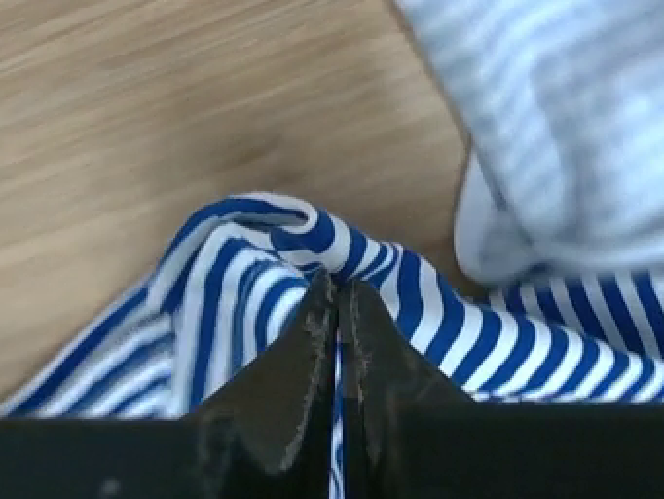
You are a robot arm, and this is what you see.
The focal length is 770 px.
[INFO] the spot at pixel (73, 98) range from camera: 23 centimeters
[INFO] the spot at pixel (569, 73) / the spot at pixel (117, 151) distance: 14 centimeters
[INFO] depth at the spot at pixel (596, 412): 3 centimeters
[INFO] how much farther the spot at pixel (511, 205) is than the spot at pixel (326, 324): 11 centimeters
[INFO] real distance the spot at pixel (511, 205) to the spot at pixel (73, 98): 14 centimeters
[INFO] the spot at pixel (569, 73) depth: 22 centimeters
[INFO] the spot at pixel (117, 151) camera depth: 23 centimeters
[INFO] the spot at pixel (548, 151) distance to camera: 23 centimeters
